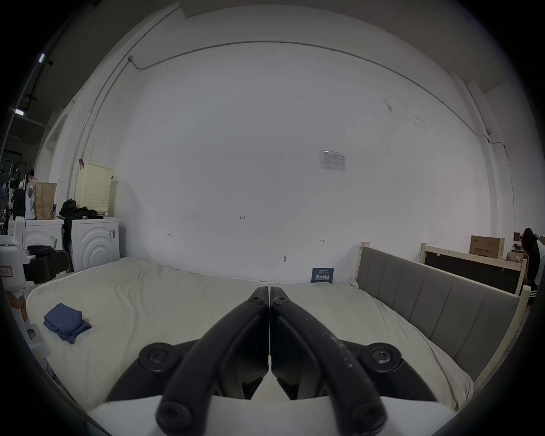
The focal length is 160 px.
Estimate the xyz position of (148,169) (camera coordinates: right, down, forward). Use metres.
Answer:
(-1.178, -0.461, 1.186)

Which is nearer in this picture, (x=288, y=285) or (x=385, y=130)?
(x=288, y=285)

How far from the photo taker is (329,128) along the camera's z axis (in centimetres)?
117.2

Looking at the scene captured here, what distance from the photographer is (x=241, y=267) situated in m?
1.170

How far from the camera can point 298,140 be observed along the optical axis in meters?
1.175

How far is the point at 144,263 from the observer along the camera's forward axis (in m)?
1.006

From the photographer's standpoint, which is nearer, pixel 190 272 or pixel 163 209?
pixel 190 272

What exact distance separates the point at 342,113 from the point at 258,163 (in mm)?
908

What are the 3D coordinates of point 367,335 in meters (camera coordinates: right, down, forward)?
(0.391, 0.481, 0.474)

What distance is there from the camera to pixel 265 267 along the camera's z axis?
3.839 feet

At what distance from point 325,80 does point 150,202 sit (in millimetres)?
2051

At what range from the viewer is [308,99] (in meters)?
1.168

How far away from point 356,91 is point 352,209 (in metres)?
1.252

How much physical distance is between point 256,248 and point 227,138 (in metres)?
0.909

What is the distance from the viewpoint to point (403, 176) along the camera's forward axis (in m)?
1.164

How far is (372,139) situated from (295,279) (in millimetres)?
1383

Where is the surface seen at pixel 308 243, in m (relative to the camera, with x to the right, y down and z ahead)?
(0.271, 0.183, 1.173)

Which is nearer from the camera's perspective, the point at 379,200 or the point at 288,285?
the point at 288,285

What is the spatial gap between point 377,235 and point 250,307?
140.8 centimetres

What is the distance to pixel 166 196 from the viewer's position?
46.58 inches

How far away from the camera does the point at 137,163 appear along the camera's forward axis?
1.188 m
